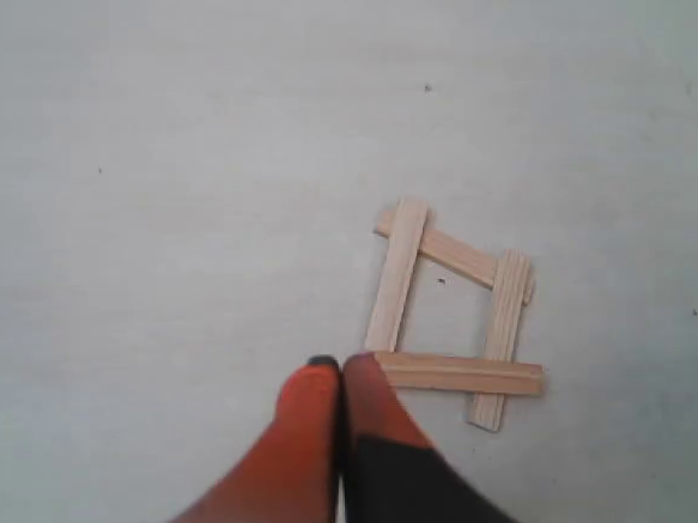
Input: camera to pixel x=200, y=275 distance pls
Report lengths in centimetres. Just the number.
Output: 31.9
Input: camera to pixel x=619, y=135 distance pls
Report lengths in centimetres. Just the number.
Output: 47.2
Input: camera to pixel x=697, y=273 distance pls
Report lengths in centimetres. Just the number.
Output: 45.3
Input: camera to pixel x=121, y=105 distance pls
Report lengths in centimetres. Just the number.
Output: 32.9
Input: camera to pixel x=279, y=78 distance pls
Report lengths in centimetres. Just the number.
Output: 37.3
Input: camera to pixel x=61, y=144 distance pls
Report lengths in centimetres. Just the number.
Output: 31.2
